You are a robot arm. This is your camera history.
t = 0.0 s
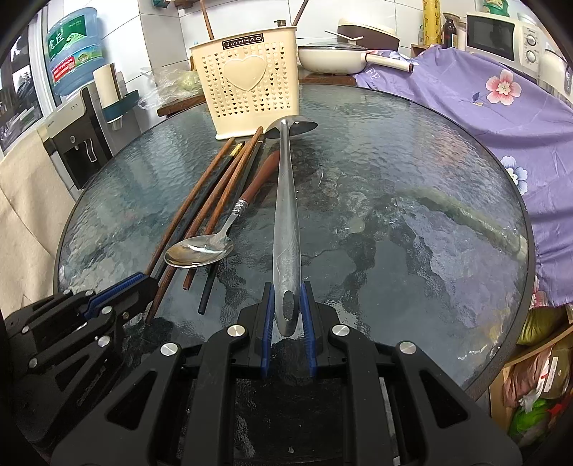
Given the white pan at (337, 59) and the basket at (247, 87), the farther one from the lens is the white pan.
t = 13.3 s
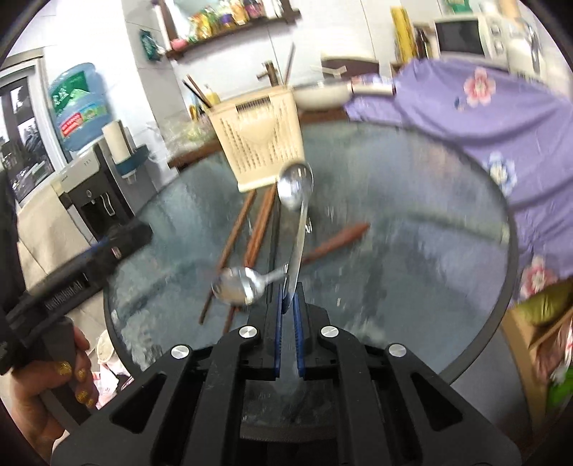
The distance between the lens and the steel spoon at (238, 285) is 20 centimetres.
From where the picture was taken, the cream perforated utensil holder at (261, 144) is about 34 centimetres away.
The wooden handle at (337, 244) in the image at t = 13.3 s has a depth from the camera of 23 centimetres.
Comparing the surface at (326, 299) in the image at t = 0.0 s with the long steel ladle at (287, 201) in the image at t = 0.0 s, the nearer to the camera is the surface at (326, 299) in the image at t = 0.0 s.
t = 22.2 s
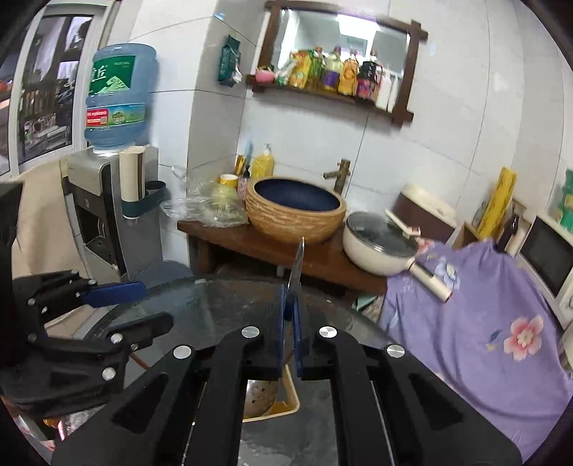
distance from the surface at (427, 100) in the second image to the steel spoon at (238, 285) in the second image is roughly 91 centimetres
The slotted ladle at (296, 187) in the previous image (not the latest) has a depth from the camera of 30 centimetres.
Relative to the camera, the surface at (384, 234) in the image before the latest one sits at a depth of 23 centimetres.
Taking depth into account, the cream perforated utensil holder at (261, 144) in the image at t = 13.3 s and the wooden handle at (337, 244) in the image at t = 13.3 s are 21 centimetres apart.
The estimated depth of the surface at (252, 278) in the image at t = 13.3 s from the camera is 20 centimetres.
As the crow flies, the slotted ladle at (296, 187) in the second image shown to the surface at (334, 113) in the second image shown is 67 centimetres.
